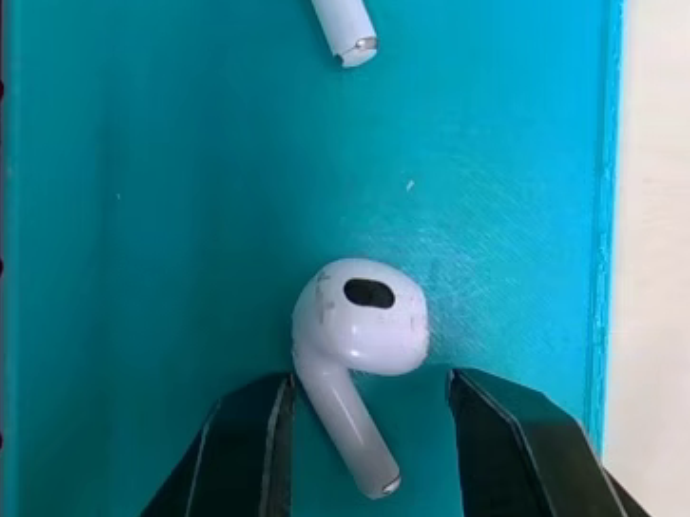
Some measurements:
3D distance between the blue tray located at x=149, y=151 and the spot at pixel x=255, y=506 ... 5 cm
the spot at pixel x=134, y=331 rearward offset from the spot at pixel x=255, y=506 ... 4 cm
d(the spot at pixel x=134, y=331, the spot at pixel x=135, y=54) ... 4 cm
